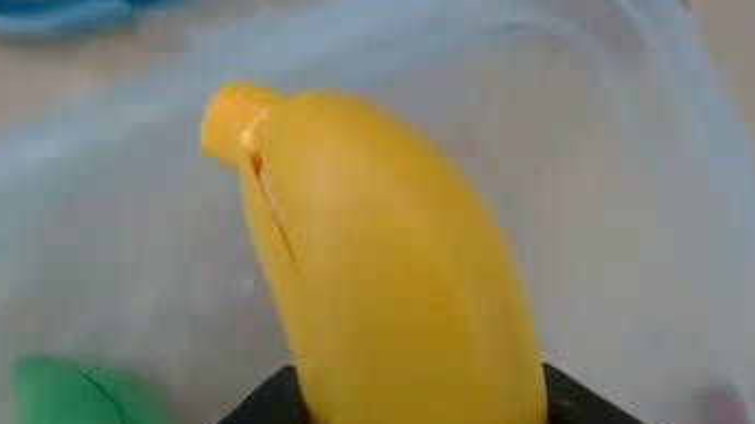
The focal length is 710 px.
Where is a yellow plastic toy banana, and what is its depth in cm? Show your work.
Position in the image: (375, 230)
Endpoints: (302, 383), (534, 343)
Size in pixels = √((534 − 302)² + (383 − 343)²) = 235 px
True size ≈ 2.7 cm
Distance from the camera = focal length × true size ÷ size in pixels = 710 × 2.7 ÷ 235 = 8.2 cm
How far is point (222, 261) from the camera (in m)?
0.17
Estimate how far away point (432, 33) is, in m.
0.18
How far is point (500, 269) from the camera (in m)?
0.08
